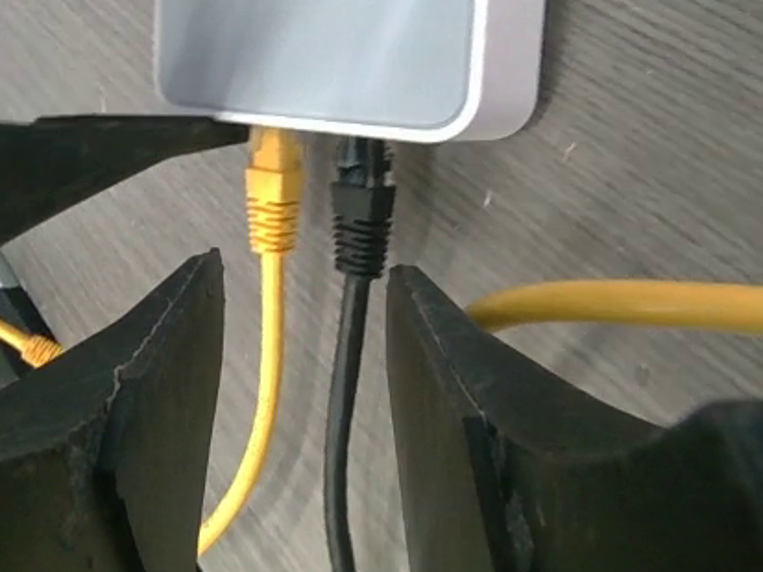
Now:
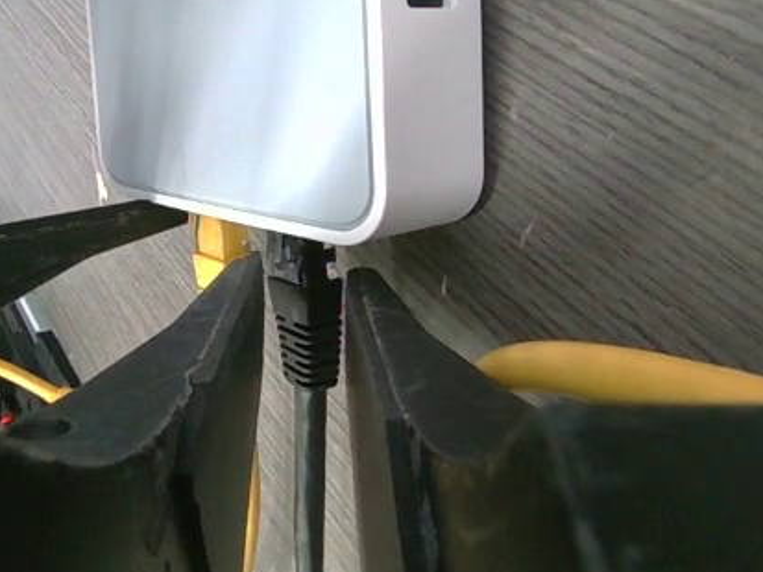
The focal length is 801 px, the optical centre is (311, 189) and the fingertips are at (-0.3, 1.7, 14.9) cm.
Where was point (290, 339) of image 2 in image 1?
[347, 236]
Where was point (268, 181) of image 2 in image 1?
[355, 93]
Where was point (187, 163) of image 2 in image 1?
[264, 81]
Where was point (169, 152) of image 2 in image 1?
[244, 73]
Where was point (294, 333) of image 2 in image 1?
[353, 229]
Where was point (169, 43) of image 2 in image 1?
out of view
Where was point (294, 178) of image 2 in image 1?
[391, 95]
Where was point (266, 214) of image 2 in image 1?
[348, 121]
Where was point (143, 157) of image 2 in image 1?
[212, 79]
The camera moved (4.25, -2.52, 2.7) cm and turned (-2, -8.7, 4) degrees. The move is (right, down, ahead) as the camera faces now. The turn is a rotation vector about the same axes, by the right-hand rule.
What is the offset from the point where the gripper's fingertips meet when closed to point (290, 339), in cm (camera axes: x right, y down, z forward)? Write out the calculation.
In image 1: (347, 236)
Lens distortion: small
Corrected for the turn = (347, 236) rotated by (2, 8.7, -4) degrees = (473, 202)
Disparity in x = 473 - 290 = 183 px
Pixels from centre = 473 - 311 = 162 px
Depth = (focal length * move right - pixels from centre * move ahead) / disparity = (801 * 4.25 - 162 * 2.7) / 183 = (3404.25 - 437.4) / 183 = 2966.85 / 183 = 16.2 cm
Right of the camera = (x - centre x) * depth / focal length = (290 - 311) * 16.2 / 801 = -0.4 cm
Down from the camera = (y - centre y) * depth / focal length = (339 - 189) * 16.2 / 801 = 3.0 cm
Offset = (right, down, depth) - fingertips = (-0.4, 3.0, 16.2) - (-0.3, 1.7, 14.9) = (-0.1, 1.3, 1.3) cm
Between the fingers? no
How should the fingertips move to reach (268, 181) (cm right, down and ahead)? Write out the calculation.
In image 1: (355, 93)
Lens distortion: small
Corrected for the turn = (355, 93) rotated by (2, 8.7, -4) degrees = (471, 55)
Disparity in x = 471 - 268 = 203 px
Pixels from centre = 471 - 311 = 160 px
Depth = (focal length * move right - pixels from centre * move ahead) / disparity = (801 * 4.25 - 160 * 2.7) / 203 = (3404.25 - 432) / 203 = 2972.25 / 203 = 14.6 cm
Right of the camera = (x - centre x) * depth / focal length = (268 - 311) * 14.6 / 801 = -0.8 cm
Down from the camera = (y - centre y) * depth / focal length = (181 - 189) * 14.6 / 801 = -0.1 cm
Offset = (right, down, depth) - fingertips = (-0.8, -0.1, 14.6) - (-0.3, 1.7, 14.9) = (-0.5, -1.8, -0.3) cm
Between the fingers? maybe
